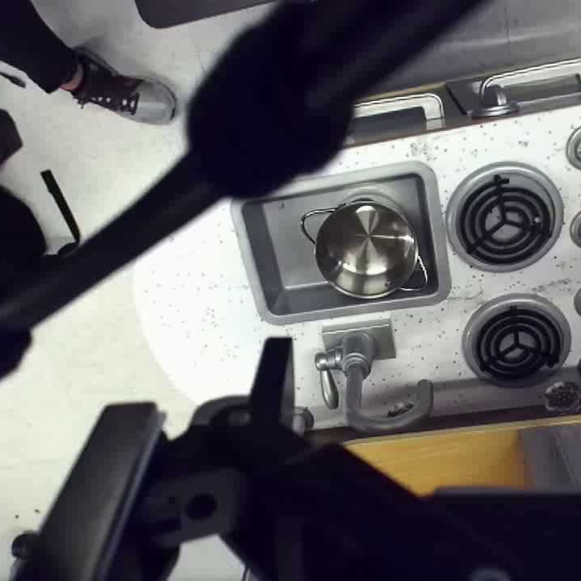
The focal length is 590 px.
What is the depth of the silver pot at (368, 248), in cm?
75.6
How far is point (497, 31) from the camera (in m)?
1.115
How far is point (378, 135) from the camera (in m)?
0.711
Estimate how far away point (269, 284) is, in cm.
77.6
